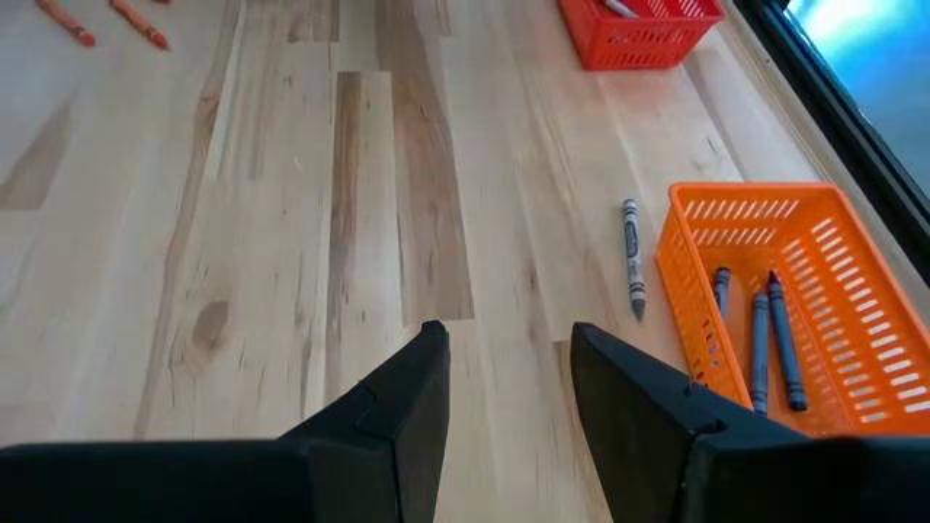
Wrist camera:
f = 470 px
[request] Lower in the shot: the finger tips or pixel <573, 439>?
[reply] Pixel <573, 439>
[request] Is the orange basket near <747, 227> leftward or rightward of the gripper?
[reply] Right
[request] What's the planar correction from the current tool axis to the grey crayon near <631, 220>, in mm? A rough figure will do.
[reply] Right 98 millimetres / down 33 millimetres
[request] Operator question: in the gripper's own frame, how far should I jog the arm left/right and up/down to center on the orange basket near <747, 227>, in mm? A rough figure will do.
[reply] Right 167 millimetres / down 31 millimetres
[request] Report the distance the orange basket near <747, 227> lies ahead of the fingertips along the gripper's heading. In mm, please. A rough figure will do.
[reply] Around 199 millimetres
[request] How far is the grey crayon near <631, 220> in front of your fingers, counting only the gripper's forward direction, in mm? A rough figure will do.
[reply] Around 221 millimetres
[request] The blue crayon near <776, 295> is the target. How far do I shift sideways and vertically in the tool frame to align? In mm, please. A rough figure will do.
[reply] Right 184 millimetres / down 71 millimetres
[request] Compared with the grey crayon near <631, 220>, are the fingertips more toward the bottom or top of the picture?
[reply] Bottom
